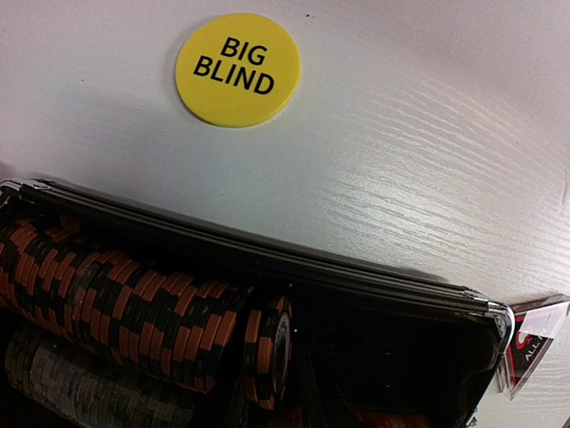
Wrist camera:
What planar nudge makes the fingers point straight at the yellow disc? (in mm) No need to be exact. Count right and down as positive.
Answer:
[-15, -91]
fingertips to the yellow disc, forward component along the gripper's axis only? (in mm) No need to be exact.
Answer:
61
